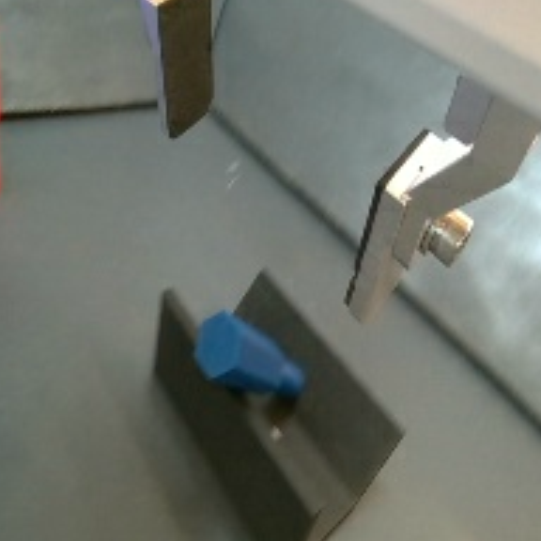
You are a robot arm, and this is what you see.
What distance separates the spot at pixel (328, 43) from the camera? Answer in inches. 20
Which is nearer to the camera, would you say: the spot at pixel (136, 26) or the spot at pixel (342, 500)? spot at pixel (342, 500)
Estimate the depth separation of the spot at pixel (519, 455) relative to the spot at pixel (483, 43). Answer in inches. 10
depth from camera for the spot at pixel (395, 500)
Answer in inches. 10
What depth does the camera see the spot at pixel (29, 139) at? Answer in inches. 16
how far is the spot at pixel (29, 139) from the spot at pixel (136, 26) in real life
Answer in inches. 7
